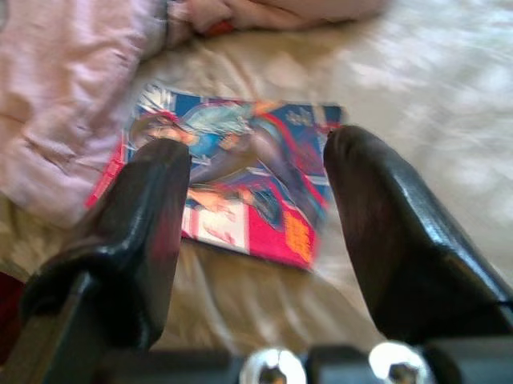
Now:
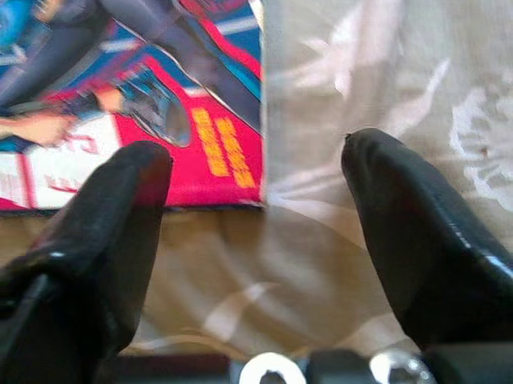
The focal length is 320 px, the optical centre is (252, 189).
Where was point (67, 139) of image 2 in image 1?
[220, 210]
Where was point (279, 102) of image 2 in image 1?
[332, 223]
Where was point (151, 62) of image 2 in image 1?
[271, 185]
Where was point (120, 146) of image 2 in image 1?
[246, 221]
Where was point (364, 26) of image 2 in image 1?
hidden
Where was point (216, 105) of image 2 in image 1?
[300, 216]
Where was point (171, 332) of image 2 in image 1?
[239, 329]
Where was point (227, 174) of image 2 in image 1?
[297, 251]
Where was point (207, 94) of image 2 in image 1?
[297, 209]
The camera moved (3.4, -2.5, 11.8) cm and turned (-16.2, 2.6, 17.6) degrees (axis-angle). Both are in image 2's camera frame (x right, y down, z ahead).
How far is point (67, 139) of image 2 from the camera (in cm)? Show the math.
Match in image 1: (220, 210)
Lens distortion: small
Without the rotation = (220, 210) rotated by (16.2, -2.6, -17.6) degrees = (199, 131)
Shift in x = 199 - 67 = 132 px
Pixels from centre = 199 - 252 = -53 px
Depth = (focal length * move right - pixels from centre * move ahead) / shift = (320 * 3.4 - (-53) * 11.8) / 132 = (1088 - (-625.4)) / 132 = 1713.4 / 132 = 13.0 cm
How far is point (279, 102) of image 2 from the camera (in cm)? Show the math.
Match in image 1: (332, 223)
Lens distortion: small
Without the rotation = (332, 223) rotated by (16.2, -2.6, -17.6) degrees = (311, 109)
Shift in x = 311 - 279 = 32 px
Pixels from centre = 311 - 252 = 59 px
Depth = (focal length * move right - pixels from centre * move ahead) / shift = (320 * 3.4 - 59 * 11.8) / 32 = (1088 - 696.2) / 32 = 391.8 / 32 = 12.2 cm
